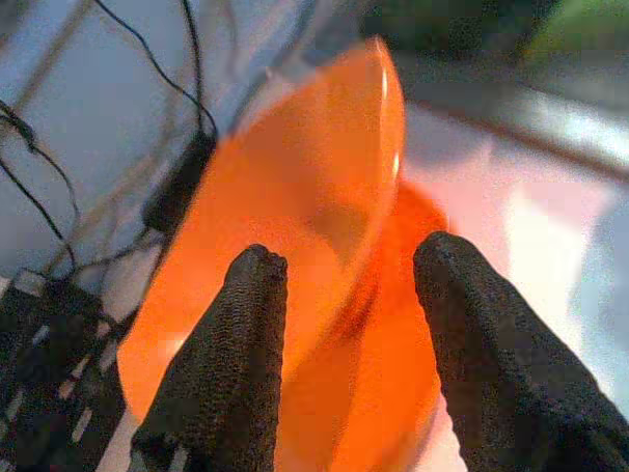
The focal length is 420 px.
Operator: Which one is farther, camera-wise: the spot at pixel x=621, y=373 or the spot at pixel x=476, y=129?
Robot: The spot at pixel x=476, y=129
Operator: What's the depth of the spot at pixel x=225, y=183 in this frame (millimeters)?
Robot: ~281 millimetres
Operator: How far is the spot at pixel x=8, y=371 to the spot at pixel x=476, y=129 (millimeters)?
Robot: ~515 millimetres
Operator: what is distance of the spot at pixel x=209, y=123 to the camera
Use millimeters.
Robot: ~512 millimetres
